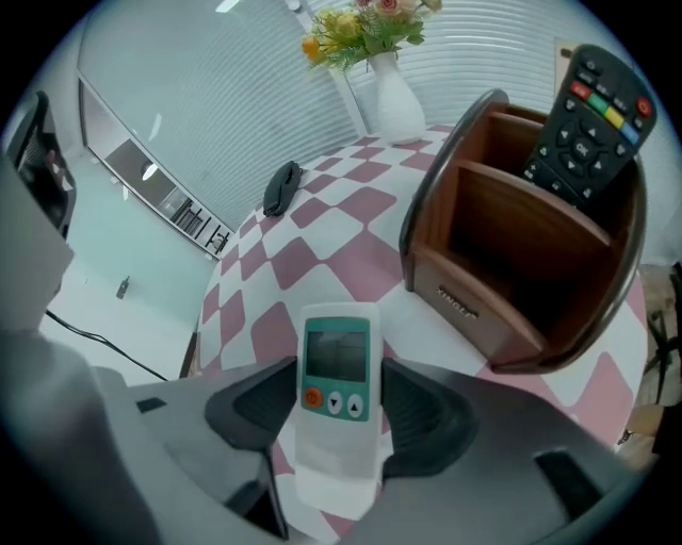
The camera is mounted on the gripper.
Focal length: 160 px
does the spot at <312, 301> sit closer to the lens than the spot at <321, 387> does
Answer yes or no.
No.
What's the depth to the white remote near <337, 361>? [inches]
The camera is 3.2 inches from the white remote near <337, 361>.
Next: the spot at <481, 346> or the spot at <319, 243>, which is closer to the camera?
The spot at <481, 346>, it seems.
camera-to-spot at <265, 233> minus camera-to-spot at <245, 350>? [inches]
5.1 inches more distance.
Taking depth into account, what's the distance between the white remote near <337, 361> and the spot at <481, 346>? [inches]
Just about 3.7 inches.
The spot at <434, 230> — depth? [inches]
Its depth is about 3.4 inches.
